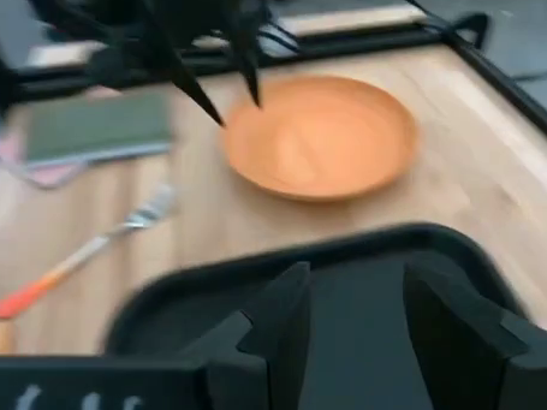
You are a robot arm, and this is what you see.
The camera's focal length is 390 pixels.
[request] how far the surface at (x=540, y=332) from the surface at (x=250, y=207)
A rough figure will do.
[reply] ~38 centimeters
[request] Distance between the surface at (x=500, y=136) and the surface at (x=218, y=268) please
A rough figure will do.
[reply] ~40 centimeters
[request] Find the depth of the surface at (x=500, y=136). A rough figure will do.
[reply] ~48 centimeters
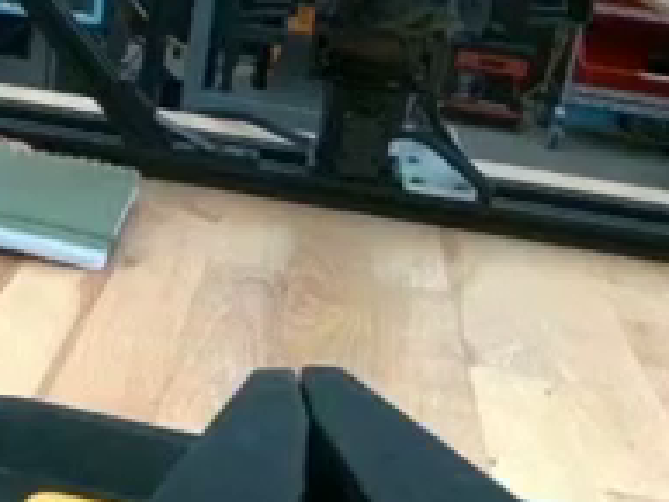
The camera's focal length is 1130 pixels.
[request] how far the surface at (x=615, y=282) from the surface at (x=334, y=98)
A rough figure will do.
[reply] ~21 centimeters
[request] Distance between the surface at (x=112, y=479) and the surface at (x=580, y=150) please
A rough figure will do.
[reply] ~390 centimeters
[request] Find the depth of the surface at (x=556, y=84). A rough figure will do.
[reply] ~440 centimeters
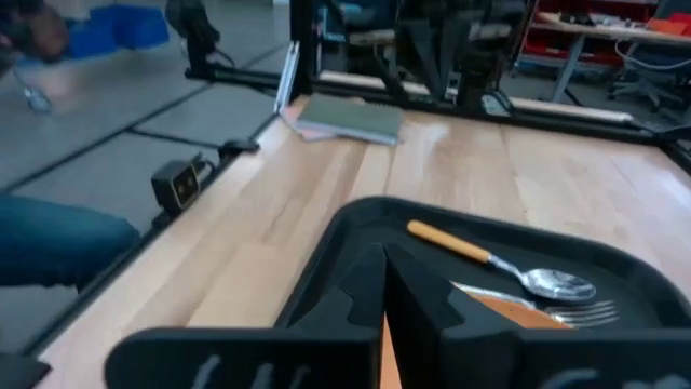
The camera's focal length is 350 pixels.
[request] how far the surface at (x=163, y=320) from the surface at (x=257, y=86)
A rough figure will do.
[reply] ~61 centimeters
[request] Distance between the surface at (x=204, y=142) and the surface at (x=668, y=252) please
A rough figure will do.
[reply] ~248 centimeters
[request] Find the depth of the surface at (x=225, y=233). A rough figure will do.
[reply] ~39 centimeters
